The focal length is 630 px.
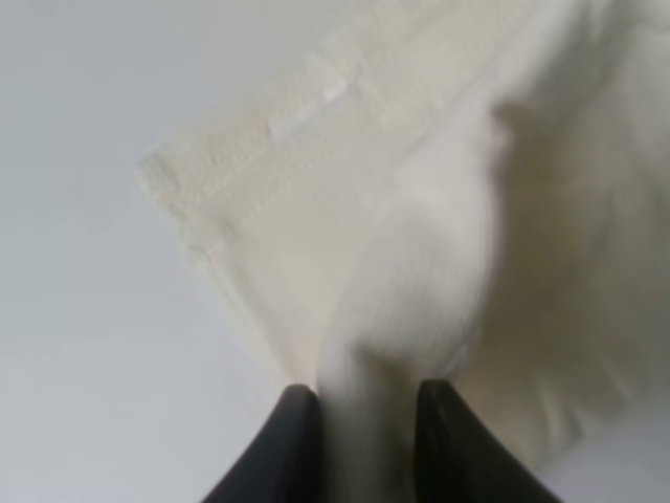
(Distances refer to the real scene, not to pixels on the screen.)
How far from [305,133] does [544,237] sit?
2.92 inches

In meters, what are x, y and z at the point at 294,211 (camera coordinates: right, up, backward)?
(-0.011, 0.011, -0.186)

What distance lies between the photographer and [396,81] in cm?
18.6

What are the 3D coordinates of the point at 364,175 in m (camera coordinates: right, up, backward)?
(0.009, 0.021, -0.185)

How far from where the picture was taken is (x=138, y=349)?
0.194 metres

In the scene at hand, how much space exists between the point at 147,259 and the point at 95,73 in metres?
0.061

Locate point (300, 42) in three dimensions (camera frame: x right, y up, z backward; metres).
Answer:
(-0.010, 0.062, -0.192)

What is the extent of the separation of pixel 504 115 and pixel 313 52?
0.059m

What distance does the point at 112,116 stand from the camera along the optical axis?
20.1 centimetres

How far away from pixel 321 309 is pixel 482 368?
0.047 metres

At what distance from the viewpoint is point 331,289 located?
0.182 metres

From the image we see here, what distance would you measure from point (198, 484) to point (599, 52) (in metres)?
0.165

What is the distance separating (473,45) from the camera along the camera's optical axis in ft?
0.603

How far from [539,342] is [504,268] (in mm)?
22

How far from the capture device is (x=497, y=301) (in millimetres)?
173

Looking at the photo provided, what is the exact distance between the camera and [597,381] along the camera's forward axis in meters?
0.171

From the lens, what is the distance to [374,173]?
18.5 centimetres

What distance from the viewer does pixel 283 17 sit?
19.4 cm
